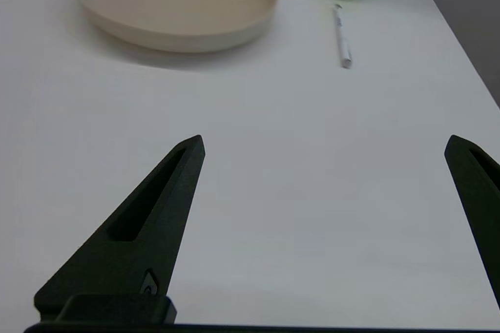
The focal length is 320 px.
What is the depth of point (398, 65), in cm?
36.7
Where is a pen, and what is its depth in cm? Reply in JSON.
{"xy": [342, 37], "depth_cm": 38.2}
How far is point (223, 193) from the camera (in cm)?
21.8
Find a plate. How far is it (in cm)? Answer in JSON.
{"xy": [176, 18], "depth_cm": 34.3}
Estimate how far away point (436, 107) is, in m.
0.326
